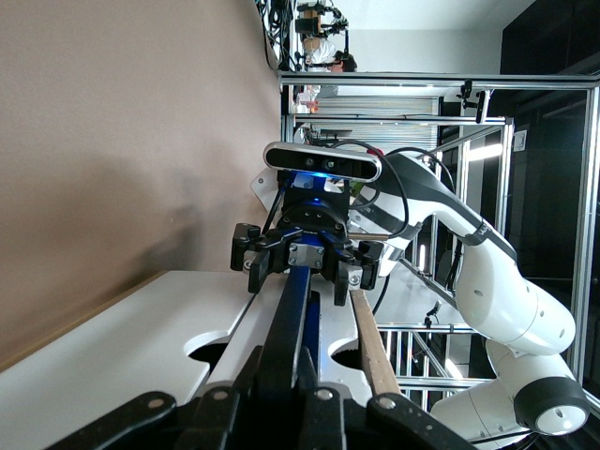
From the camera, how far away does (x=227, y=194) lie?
656 mm

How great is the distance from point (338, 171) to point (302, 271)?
14.7 cm

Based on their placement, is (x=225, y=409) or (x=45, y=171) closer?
(x=225, y=409)

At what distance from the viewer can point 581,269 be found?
1.314 metres

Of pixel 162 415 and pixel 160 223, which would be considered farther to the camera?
pixel 160 223

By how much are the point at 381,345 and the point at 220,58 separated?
1.802 ft

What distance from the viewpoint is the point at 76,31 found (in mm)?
248

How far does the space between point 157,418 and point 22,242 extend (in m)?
0.163

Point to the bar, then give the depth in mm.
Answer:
[295, 309], 172 mm

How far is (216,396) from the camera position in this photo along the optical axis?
116 mm

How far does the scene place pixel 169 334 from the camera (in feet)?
0.769

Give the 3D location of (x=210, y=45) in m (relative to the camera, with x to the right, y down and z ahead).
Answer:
(-0.138, -0.274, 0.539)

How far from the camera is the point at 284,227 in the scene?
0.334 meters

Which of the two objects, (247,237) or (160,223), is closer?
(247,237)

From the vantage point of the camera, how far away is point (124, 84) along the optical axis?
12.14 inches

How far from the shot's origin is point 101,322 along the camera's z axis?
24.8 cm

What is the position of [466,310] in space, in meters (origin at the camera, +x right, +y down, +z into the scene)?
(0.256, 0.128, 0.566)

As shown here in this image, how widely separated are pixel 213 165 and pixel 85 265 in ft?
1.082
